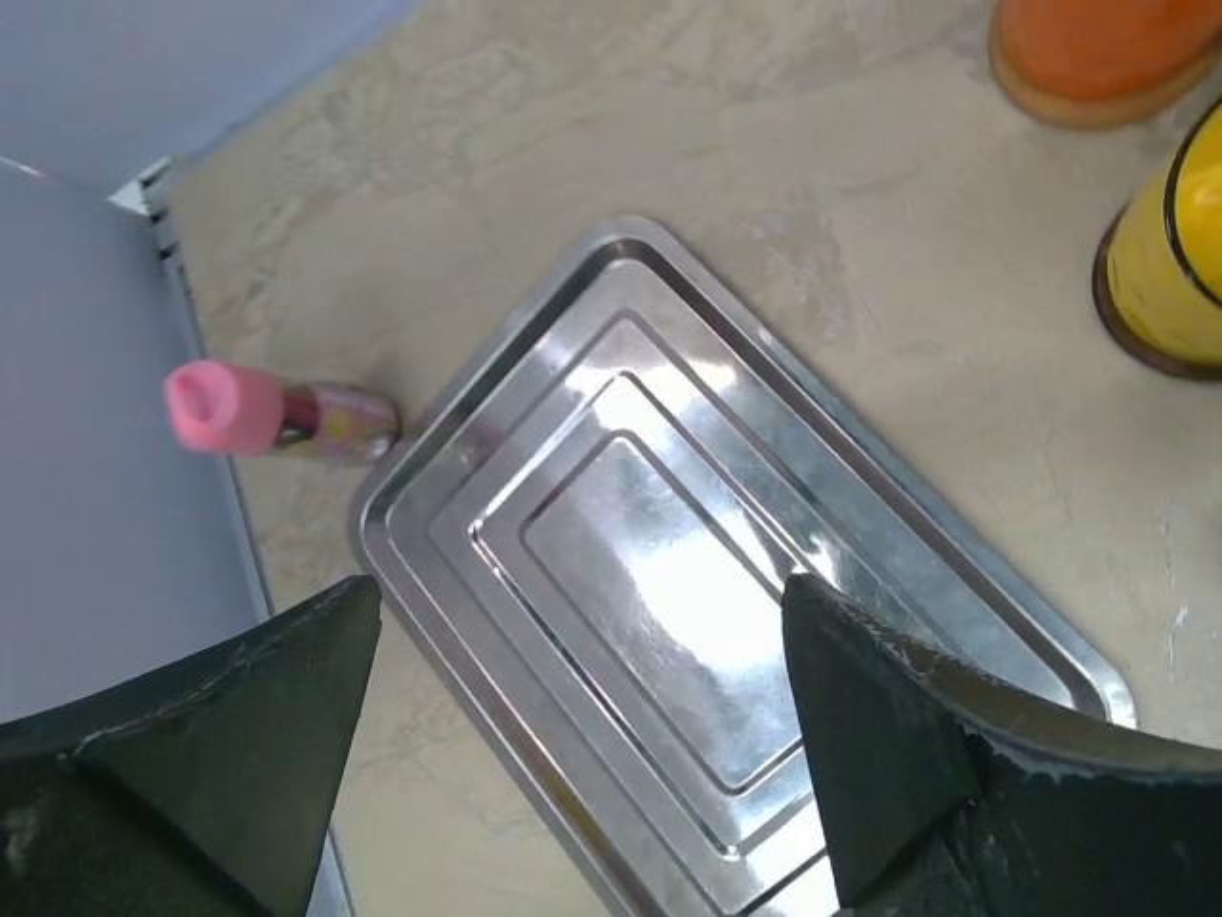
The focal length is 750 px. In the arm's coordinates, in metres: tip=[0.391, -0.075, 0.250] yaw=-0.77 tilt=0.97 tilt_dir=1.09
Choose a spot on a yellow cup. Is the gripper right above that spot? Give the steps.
Yellow cup: pixel (1159, 253)
Spot straight below the gripper: (775, 553)
Gap right in the image ≈ 0.144 m
Gap up in the image ≈ 0.105 m
Image right, in the arm's axes = (cos(yaw), sin(yaw)) = (cos(-0.77), sin(-0.77)) = (0.718, -0.696)
Image up, in the arm's axes = (-sin(yaw), cos(yaw)) = (0.696, 0.718)
Move = gap right × image right + gap up × image up = 0.144 × (0.718, -0.696) + 0.105 × (0.696, 0.718) = (0.176, -0.025) m
Goal = tip + move = (0.391, -0.075) + (0.176, -0.025) = (0.567, -0.100) m
Length of the move = √(0.176² + (-0.025)²) = 0.178 m
Lined up (within 0.02 m)? 0.178 ≥ 0.02, so no
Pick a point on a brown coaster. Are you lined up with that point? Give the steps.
Brown coaster: pixel (1072, 113)
Spot straight below the gripper: (775, 553)
Gap right in the image ≈ 0.133 m
Gap up in the image ≈ 0.190 m
Image right, in the arm's axes = (cos(yaw), sin(yaw)) = (cos(-0.77), sin(-0.77)) = (0.718, -0.696)
Image up, in the arm's axes = (-sin(yaw), cos(yaw)) = (0.696, 0.718)
Move = gap right × image right + gap up × image up = 0.133 × (0.718, -0.696) + 0.190 × (0.696, 0.718) = (0.228, 0.044) m
Goal = tip + move = (0.391, -0.075) + (0.228, 0.044) = (0.619, -0.031) m
Length of the move = √(0.228² + 0.044²) = 0.232 m
Lined up (within 0.02 m)? 0.232 ≥ 0.02, so no
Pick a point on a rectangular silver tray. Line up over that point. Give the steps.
Rectangular silver tray: pixel (592, 526)
Spot straight below the gripper: (775, 553)
Gap right in the image ≈ -0.096 m
Gap up in the image ≈ 0.013 m
Image right, in the arm's axes = (cos(yaw), sin(yaw)) = (cos(-0.77), sin(-0.77)) = (0.718, -0.696)
Image up, in the arm's axes = (-sin(yaw), cos(yaw)) = (0.696, 0.718)
Move = gap right × image right + gap up × image up = -0.096 × (0.718, -0.696) + 0.013 × (0.696, 0.718) = (-0.060, 0.076) m
Goal = tip + move = (0.391, -0.075) + (-0.060, 0.076) = (0.331, 0.001) m
Length of the move = √((-0.060)² + 0.076²) = 0.097 m
Lined up already (within 0.02 m)? 0.097 ≥ 0.02, so no
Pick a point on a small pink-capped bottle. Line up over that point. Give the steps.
Small pink-capped bottle: pixel (231, 409)
Spot straight below the gripper: (775, 553)
Gap right in the image ≈ -0.218 m
Gap up in the image ≈ 0.063 m
Image right, in the arm's axes = (cos(yaw), sin(yaw)) = (cos(-0.77), sin(-0.77)) = (0.718, -0.696)
Image up, in the arm's axes = (-sin(yaw), cos(yaw)) = (0.696, 0.718)
Move = gap right × image right + gap up × image up = -0.218 × (0.718, -0.696) + 0.063 × (0.696, 0.718) = (-0.113, 0.197) m
Goal = tip + move = (0.391, -0.075) + (-0.113, 0.197) = (0.278, 0.122) m
Length of the move = √((-0.113)² + 0.197²) = 0.227 m
Lined up already (within 0.02 m)? 0.227 ≥ 0.02, so no
